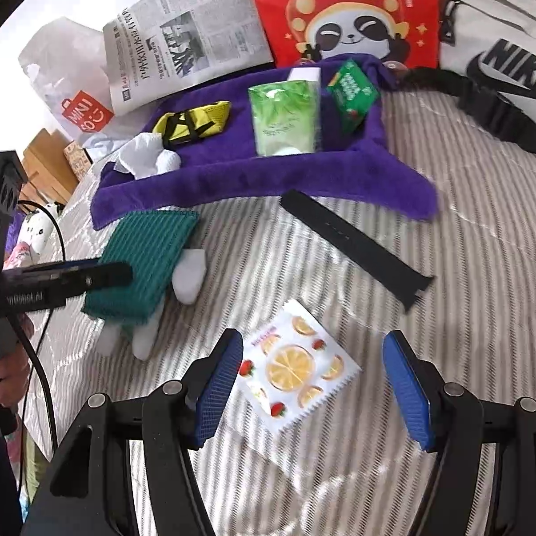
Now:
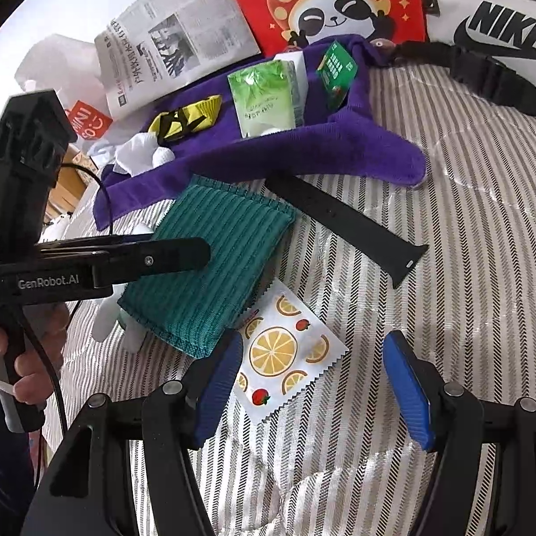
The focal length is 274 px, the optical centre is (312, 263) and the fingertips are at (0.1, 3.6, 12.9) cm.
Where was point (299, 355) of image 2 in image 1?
[315, 373]
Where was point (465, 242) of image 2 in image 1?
[467, 274]
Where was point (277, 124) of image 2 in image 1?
[295, 144]
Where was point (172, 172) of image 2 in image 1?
[180, 180]
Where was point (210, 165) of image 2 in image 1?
[224, 178]
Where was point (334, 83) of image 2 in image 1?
[349, 105]
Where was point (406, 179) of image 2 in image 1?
[418, 212]
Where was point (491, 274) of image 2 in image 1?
[488, 304]
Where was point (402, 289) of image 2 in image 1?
[412, 315]
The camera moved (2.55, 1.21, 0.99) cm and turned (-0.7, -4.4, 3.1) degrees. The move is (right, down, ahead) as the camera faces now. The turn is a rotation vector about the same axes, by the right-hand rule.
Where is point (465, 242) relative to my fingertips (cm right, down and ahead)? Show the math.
Same point in image 1: (467, 274)
Lens distortion: too large to triangulate
Depth ≈ 14.3 cm
Right of the camera ≈ 9.0 cm
Down from the camera ≈ -1.3 cm
Offset = (right, down, depth) − fingertips = (9.0, -1.3, 14.3) − (0.1, 3.6, 12.9) = (8.9, -4.9, 1.4) cm
Is that point where the fingertips would close? no
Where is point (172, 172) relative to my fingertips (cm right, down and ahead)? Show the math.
Same point in image 1: (180, 180)
Lens distortion: too large to triangulate
Depth ≈ 22.3 cm
Right of the camera ≈ -13.2 cm
Down from the camera ≈ -8.6 cm
Offset = (right, down, depth) − fingertips = (-13.2, -8.6, 22.3) − (0.1, 3.6, 12.9) = (-13.3, -12.2, 9.4) cm
Is that point where the fingertips would close? no
